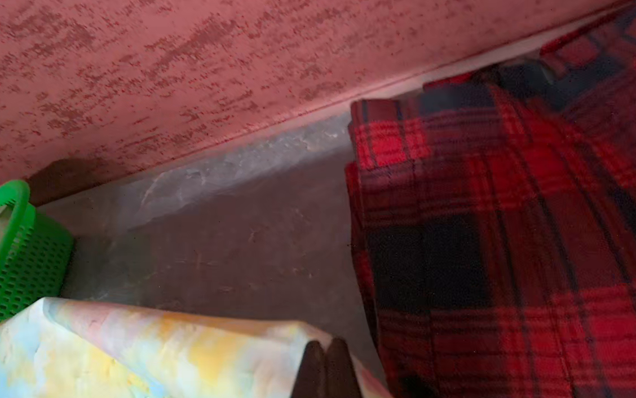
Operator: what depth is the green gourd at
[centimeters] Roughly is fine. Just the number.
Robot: not in this picture
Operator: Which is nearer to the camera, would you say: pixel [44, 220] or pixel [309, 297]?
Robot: pixel [309, 297]
